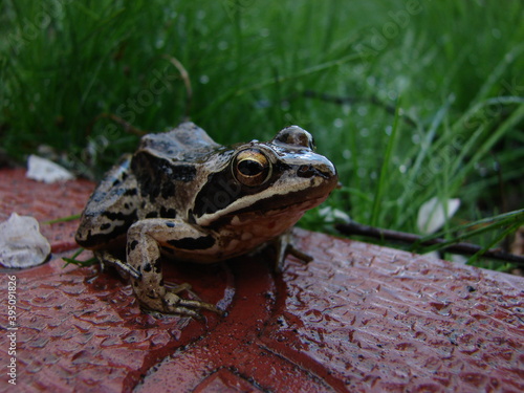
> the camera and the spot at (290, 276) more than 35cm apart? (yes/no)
no
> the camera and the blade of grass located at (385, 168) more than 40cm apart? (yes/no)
no
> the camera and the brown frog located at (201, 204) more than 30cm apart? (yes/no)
no
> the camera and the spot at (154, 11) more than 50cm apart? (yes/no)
no
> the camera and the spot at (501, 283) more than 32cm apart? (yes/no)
no
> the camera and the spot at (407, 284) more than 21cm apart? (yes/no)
no
